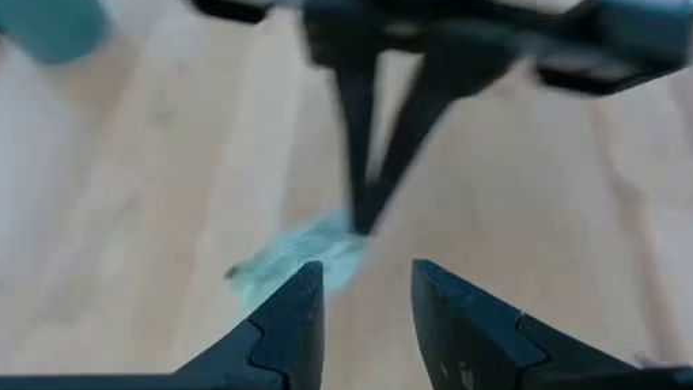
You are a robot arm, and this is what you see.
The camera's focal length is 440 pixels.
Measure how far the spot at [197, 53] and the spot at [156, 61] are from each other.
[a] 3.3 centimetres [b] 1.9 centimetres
[a]
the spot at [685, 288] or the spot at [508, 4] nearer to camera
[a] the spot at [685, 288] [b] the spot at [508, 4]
[b]
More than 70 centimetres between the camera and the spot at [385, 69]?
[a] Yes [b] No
[b]
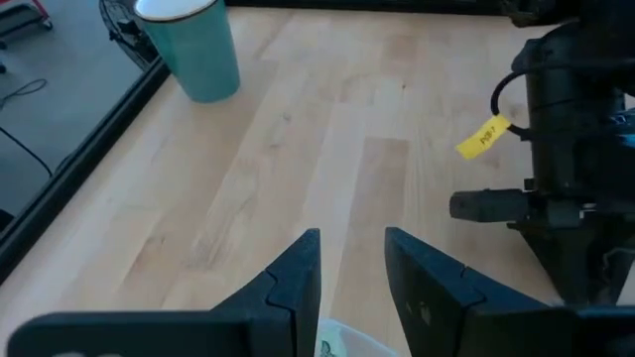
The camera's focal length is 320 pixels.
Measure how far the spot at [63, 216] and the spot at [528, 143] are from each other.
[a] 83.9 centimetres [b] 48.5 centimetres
[b]
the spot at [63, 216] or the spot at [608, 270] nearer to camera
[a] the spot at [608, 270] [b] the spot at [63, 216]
[a]
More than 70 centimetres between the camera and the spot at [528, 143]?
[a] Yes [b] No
[b]
